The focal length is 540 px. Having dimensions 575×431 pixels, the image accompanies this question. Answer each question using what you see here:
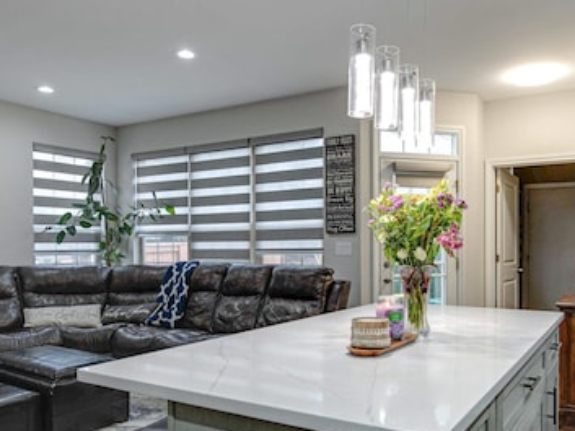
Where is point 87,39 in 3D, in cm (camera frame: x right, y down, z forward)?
(-143, -125, 411)

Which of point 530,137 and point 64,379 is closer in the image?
point 64,379

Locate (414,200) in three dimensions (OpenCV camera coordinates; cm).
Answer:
(48, -5, 199)

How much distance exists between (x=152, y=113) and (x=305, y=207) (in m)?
2.19

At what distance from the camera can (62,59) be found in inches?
179

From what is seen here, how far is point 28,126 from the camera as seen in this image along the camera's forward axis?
19.8ft

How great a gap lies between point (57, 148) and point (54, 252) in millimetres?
1166

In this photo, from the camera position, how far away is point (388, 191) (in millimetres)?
2022

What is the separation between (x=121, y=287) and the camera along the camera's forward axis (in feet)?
18.7

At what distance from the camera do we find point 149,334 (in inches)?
182

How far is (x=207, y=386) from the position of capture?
1.32 metres

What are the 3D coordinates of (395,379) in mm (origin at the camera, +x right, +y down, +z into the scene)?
(285, 436, 1368)

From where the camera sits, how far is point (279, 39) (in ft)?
13.3

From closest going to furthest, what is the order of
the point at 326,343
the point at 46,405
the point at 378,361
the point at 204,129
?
the point at 378,361 → the point at 326,343 → the point at 46,405 → the point at 204,129

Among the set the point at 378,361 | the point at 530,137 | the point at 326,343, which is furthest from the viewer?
the point at 530,137

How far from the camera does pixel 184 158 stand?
6470mm

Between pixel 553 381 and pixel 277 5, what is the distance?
2.70m

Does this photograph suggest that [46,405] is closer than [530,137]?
Yes

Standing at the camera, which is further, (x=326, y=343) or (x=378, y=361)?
(x=326, y=343)

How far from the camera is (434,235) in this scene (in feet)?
6.41

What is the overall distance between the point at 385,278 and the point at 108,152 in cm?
396

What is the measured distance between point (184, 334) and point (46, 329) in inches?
48.6

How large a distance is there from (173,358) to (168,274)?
384cm
